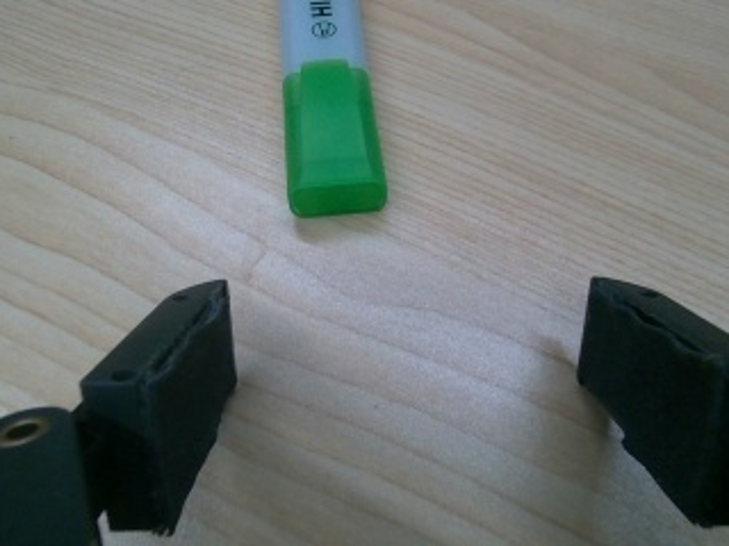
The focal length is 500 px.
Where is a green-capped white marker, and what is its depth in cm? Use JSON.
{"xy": [331, 103], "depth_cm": 12.8}
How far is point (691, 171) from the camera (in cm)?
13.6
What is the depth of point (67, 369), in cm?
10.9
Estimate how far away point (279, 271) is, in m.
0.121
